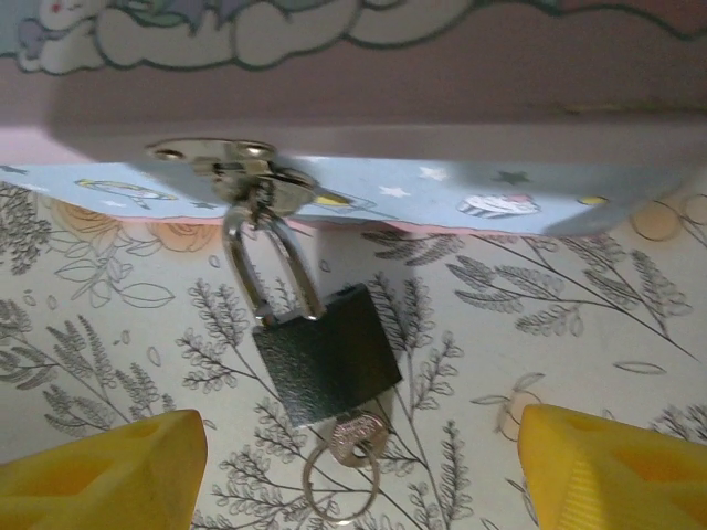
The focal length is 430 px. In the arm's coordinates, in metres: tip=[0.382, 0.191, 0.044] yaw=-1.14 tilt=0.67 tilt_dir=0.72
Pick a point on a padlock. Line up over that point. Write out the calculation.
Padlock: at (330, 353)
Where the gripper would land: (383, 410)
Error right in the image ≈ -0.010 m
Error up in the image ≈ 0.016 m
Image right, in the arm's axes = (cos(yaw), sin(yaw)) = (cos(-1.14), sin(-1.14)) = (0.418, -0.909)
Image up, in the arm's axes = (-sin(yaw), cos(yaw)) = (0.909, 0.418)
Move = error right × image right + error up × image up = -0.010 × (0.418, -0.909) + 0.016 × (0.909, 0.418) = (0.010, 0.016) m
Target = tip + move = (0.382, 0.191) + (0.010, 0.016) = (0.392, 0.207) m
Length of the move = √(0.010² + 0.016²) = 0.019 m
Already lined up (within 0.02 m)? 0.019 < 0.02, so yes
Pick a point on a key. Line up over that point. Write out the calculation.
Key: at (352, 433)
Where the gripper would land: (383, 410)
Error right in the image ≈ -0.010 m
Error up in the image ≈ -0.007 m
Image right, in the arm's axes = (cos(yaw), sin(yaw)) = (cos(-1.14), sin(-1.14)) = (0.418, -0.909)
Image up, in the arm's axes = (-sin(yaw), cos(yaw)) = (0.909, 0.418)
Move = error right × image right + error up × image up = -0.010 × (0.418, -0.909) + (-0.007) × (0.909, 0.418) = (-0.011, 0.006) m
Target = tip + move = (0.382, 0.191) + (-0.011, 0.006) = (0.371, 0.197) m
Length of the move = √((-0.011)² + 0.006²) = 0.013 m
Already lined up (within 0.02 m)? 0.013 < 0.02, so yes
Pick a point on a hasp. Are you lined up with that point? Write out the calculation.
Hasp: at (236, 177)
Where the gripper would land: (383, 410)
Error right in the image ≈ -0.018 m
Error up in the image ≈ 0.049 m
Image right, in the arm's axes = (cos(yaw), sin(yaw)) = (cos(-1.14), sin(-1.14)) = (0.418, -0.909)
Image up, in the arm's axes = (-sin(yaw), cos(yaw)) = (0.909, 0.418)
Move = error right × image right + error up × image up = -0.018 × (0.418, -0.909) + 0.049 × (0.909, 0.418) = (0.037, 0.037) m
Target = tip + move = (0.382, 0.191) + (0.037, 0.037) = (0.419, 0.228) m
Length of the move = √(0.037² + 0.037²) = 0.052 m
Lined up (within 0.02 m)? 0.052 ≥ 0.02, so no
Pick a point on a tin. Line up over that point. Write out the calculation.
Tin: at (363, 134)
Where the gripper would land: (383, 410)
Error right in the image ≈ 0.010 m (measured parallel to the ground, though from here the point appears left of the landing spot)
Error up in the image ≈ 0.045 m
Image right, in the arm's axes = (cos(yaw), sin(yaw)) = (cos(-1.14), sin(-1.14)) = (0.418, -0.909)
Image up, in the arm's axes = (-sin(yaw), cos(yaw)) = (0.909, 0.418)
Move = error right × image right + error up × image up = 0.010 × (0.418, -0.909) + 0.045 × (0.909, 0.418) = (0.045, 0.010) m
Target = tip + move = (0.382, 0.191) + (0.045, 0.010) = (0.427, 0.201) m
Length of the move = √(0.045² + 0.010²) = 0.046 m
Already lined up (within 0.02 m)? 0.046 ≥ 0.02, so no
